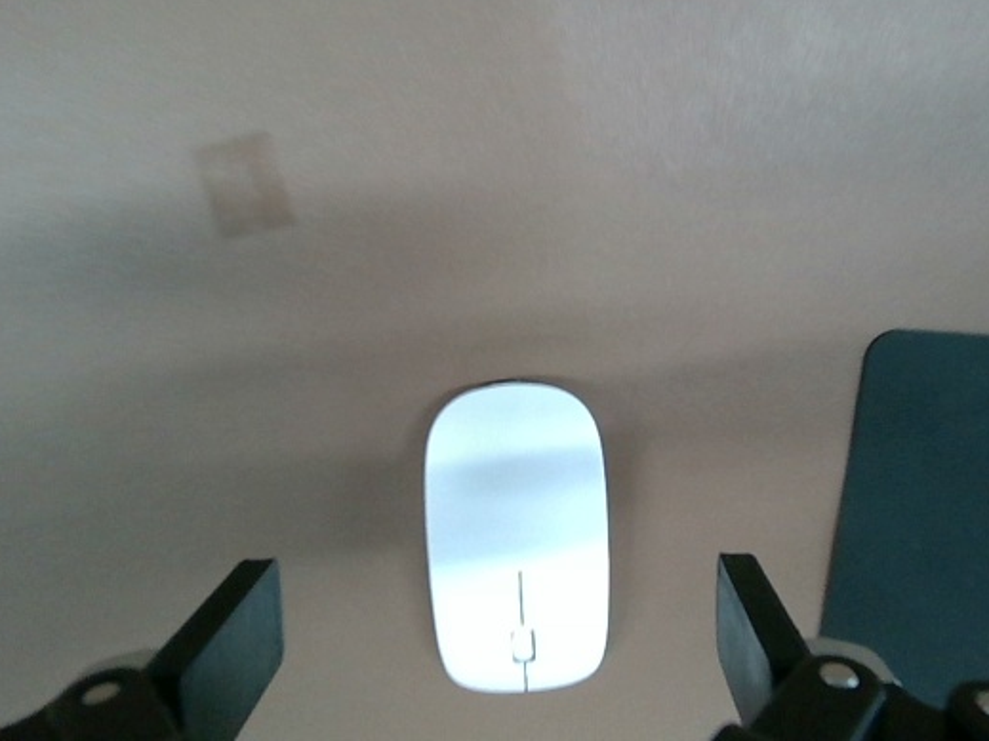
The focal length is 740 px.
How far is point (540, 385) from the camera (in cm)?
24.2
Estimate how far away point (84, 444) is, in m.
0.237
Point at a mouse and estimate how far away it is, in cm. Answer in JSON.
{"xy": [515, 536], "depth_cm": 23.9}
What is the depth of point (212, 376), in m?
0.237
